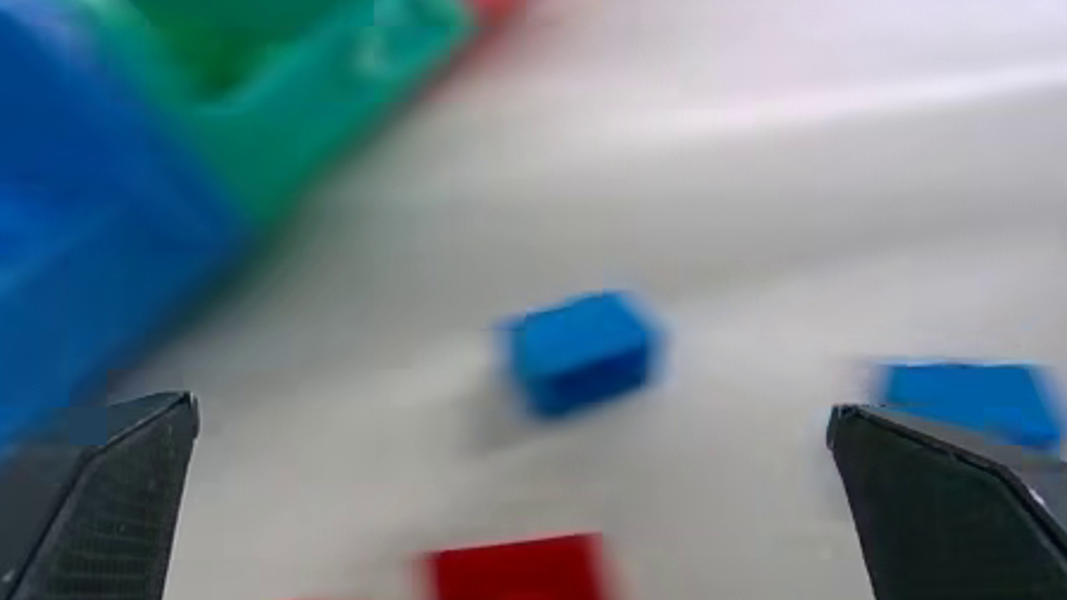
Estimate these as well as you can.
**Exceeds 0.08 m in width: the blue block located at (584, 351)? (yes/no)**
no

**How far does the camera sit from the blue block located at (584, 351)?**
8.6 in

